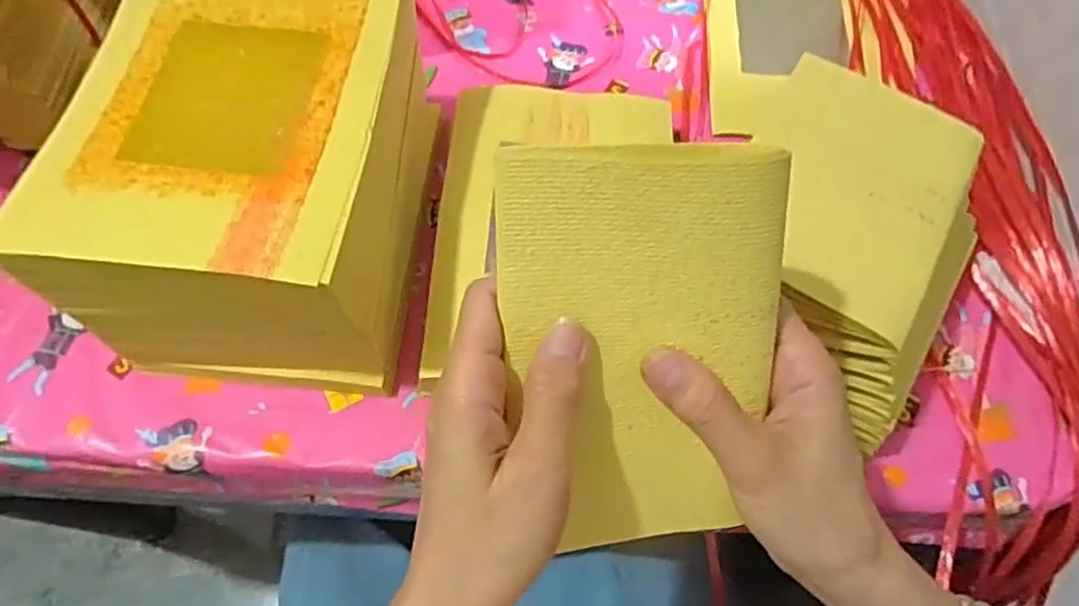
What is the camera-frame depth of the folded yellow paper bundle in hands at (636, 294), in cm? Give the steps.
Opposite edges: (641, 144), (641, 538)
Real span parallel to the image plane ≈ 15.2 cm
Span in the image = 538 − 144 = 394 px
Focal length ≈ 700 px
Distance = focal length × real span ÷ span in the image = 700 × 15.2 ÷ 394 = 27.0 cm
